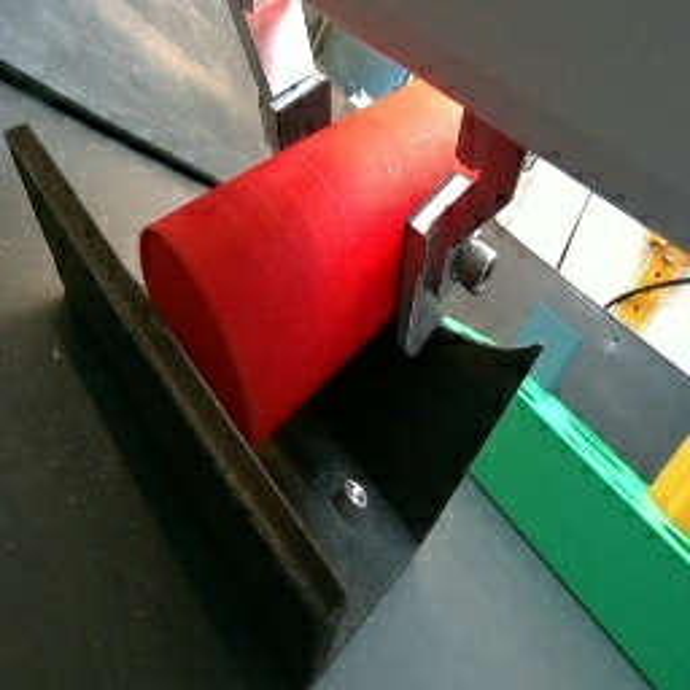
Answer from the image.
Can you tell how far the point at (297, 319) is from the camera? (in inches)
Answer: About 3.9 inches.
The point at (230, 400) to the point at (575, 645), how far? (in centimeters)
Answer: About 18.8 centimeters.
